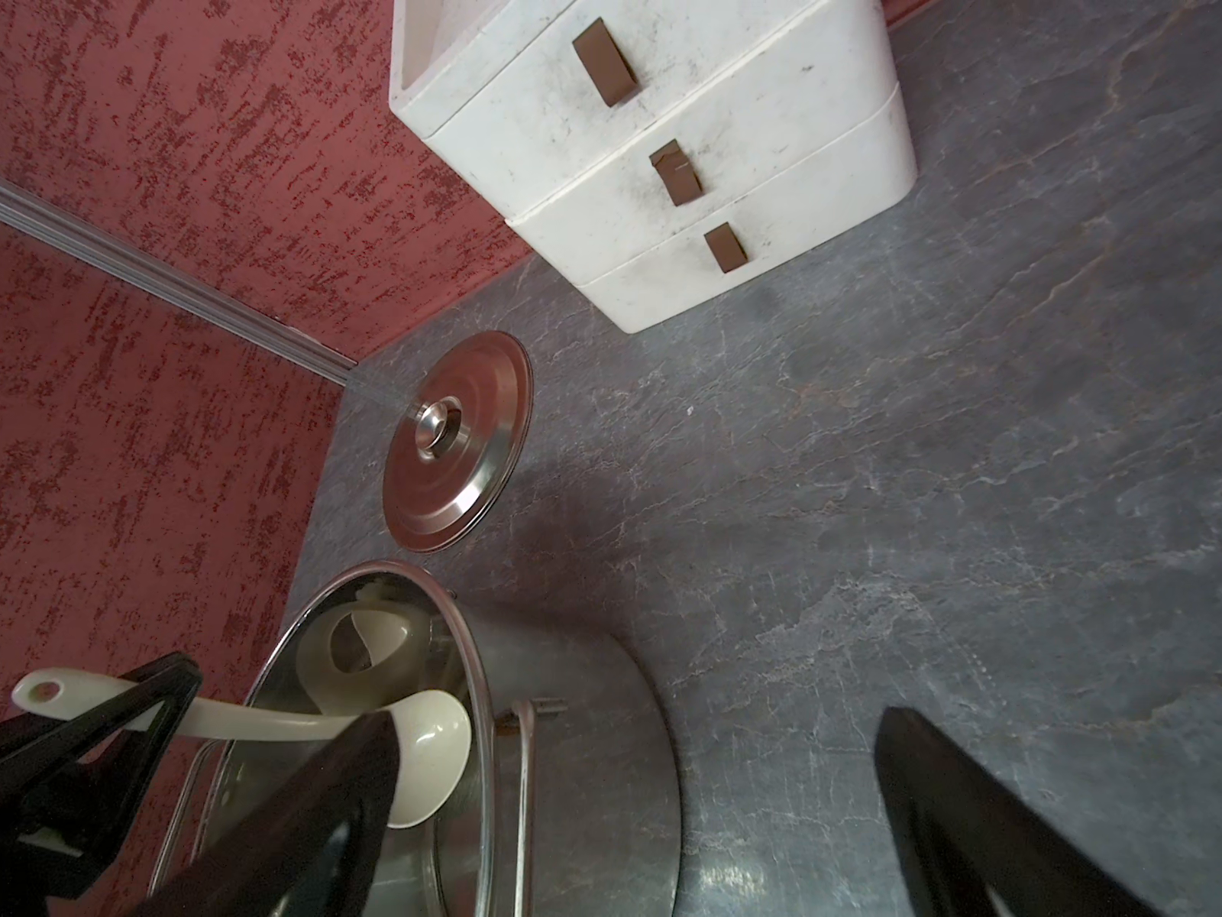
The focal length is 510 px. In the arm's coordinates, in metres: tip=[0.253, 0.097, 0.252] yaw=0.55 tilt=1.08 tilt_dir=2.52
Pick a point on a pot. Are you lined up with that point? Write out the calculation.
Pot: pixel (554, 832)
Where the gripper would land if it went straight down: (903, 741)
Gap right in the image ≈ -0.130 m
Gap up in the image ≈ -0.036 m
Image right, in the arm's axes = (cos(yaw), sin(yaw)) = (cos(0.55), sin(0.55)) = (0.853, 0.523)
Image up, in the arm's axes = (-sin(yaw), cos(yaw)) = (-0.523, 0.853)
Move = gap right × image right + gap up × image up = -0.130 × (0.853, 0.523) + (-0.036) × (-0.523, 0.853) = (-0.092, -0.099) m
Target = tip + move = (0.253, 0.097) + (-0.092, -0.099) = (0.161, -0.002) m
Length of the move = √((-0.092)² + (-0.099)²) = 0.135 m
Lined up (within 0.02 m)? 0.135 ≥ 0.02, so no
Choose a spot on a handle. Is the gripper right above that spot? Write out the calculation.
Handle: pixel (599, 55)
Where the gripper would land if it went straight down: (903, 741)
Gap right in the image ≈ -0.046 m
Gap up in the image ≈ 0.313 m
Image right, in the arm's axes = (cos(yaw), sin(yaw)) = (cos(0.55), sin(0.55)) = (0.853, 0.523)
Image up, in the arm's axes = (-sin(yaw), cos(yaw)) = (-0.523, 0.853)
Move = gap right × image right + gap up × image up = -0.046 × (0.853, 0.523) + 0.313 × (-0.523, 0.853) = (-0.203, 0.243) m
Target = tip + move = (0.253, 0.097) + (-0.203, 0.243) = (0.050, 0.340) m
Length of the move = √((-0.203)² + 0.243²) = 0.317 m
Lined up (within 0.02 m)? 0.317 ≥ 0.02, so no
